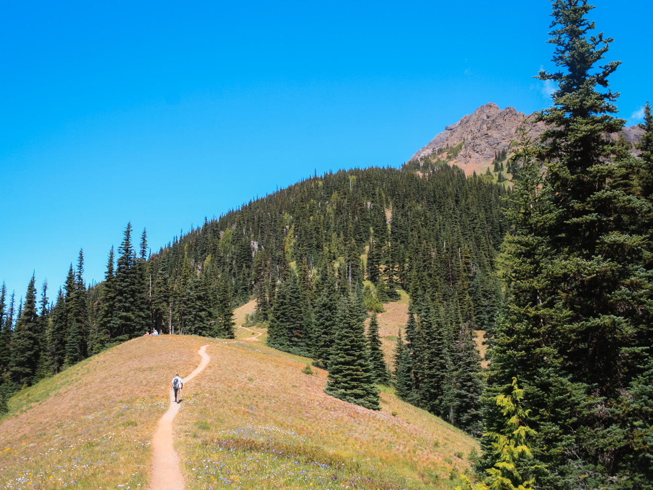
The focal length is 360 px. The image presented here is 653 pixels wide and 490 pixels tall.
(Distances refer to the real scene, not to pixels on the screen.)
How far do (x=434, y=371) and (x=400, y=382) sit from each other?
573 cm

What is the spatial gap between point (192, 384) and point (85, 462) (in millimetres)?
15954

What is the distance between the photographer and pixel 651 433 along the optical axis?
39.9ft

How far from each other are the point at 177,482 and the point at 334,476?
18.5 ft

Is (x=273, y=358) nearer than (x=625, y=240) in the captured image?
No

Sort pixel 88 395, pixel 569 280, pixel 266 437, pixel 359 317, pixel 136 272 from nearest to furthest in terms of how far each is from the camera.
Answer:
1. pixel 569 280
2. pixel 266 437
3. pixel 88 395
4. pixel 359 317
5. pixel 136 272

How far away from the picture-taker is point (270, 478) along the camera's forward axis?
12220mm

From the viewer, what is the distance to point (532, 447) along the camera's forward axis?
13.5 meters

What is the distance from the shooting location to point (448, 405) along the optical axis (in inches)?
1820

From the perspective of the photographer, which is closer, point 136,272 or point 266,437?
point 266,437

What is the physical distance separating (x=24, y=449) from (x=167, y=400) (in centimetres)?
771

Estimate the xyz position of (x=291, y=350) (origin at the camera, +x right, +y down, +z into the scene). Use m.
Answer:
(-5.79, 17.44, 59.85)

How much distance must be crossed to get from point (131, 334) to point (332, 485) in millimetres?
56597

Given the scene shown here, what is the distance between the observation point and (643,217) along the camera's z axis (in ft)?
52.2

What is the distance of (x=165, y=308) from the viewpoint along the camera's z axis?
73.7 meters

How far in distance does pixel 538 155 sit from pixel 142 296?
61.1 meters

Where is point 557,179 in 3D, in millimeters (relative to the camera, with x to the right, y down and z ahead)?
(10018, -2845, 15926)

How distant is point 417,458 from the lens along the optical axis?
909 inches

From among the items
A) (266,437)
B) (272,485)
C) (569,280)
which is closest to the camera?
(272,485)

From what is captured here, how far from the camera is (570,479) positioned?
1271 centimetres

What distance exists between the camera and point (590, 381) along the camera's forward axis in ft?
47.1

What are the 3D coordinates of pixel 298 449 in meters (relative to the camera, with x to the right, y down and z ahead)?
(-1.34, 9.73, 17.26)

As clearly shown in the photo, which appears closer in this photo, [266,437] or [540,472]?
[540,472]
